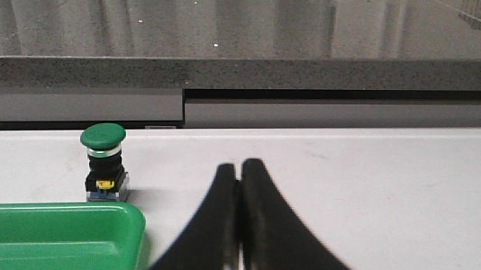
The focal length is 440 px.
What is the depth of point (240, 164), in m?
0.482
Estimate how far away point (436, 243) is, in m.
0.389
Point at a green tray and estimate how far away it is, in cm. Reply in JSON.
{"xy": [13, 250], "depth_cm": 36.8}
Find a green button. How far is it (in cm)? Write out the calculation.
Pixel: (105, 135)
Endpoints: (80, 138), (125, 134)
Apparent size = sqrt((125 - 80)^2 + (138 - 134)^2) = 45 px
Actual size ≈ 3.8 cm
Depth = focal length * actual size / apparent size = 440 * 3.8 / 45 = 37.2 cm
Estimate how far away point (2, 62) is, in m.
0.512
